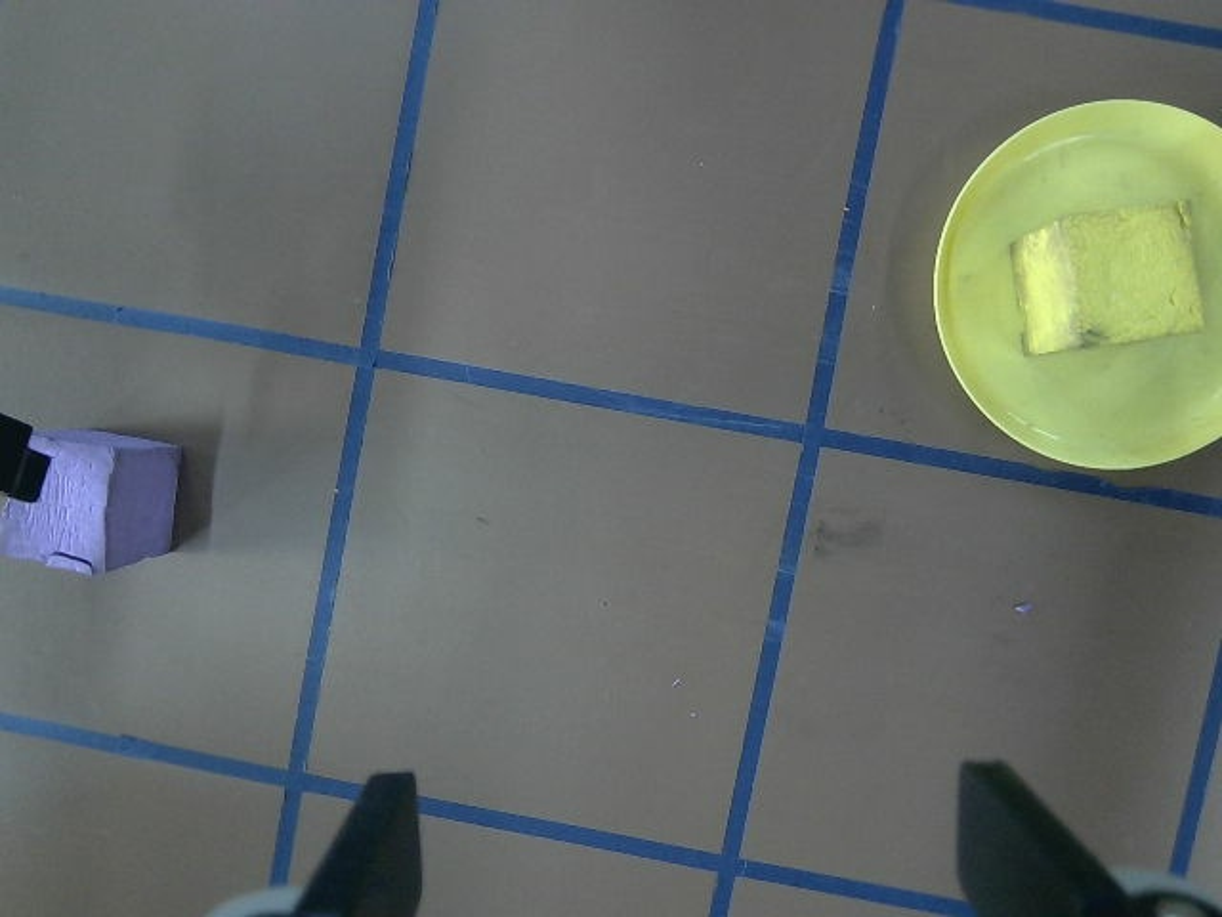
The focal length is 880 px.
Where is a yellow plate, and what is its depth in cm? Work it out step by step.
Location: (993, 365)
Opposite edges: (1077, 106), (1077, 467)
Apparent span = 467 − 106 = 361 px
True span ≈ 18.4 cm
Distance = focal length × true span / apparent span = 880 × 18.4 / 361 = 44.9 cm
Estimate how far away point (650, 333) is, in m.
0.475
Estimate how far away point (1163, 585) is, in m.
0.469
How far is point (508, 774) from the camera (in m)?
0.489
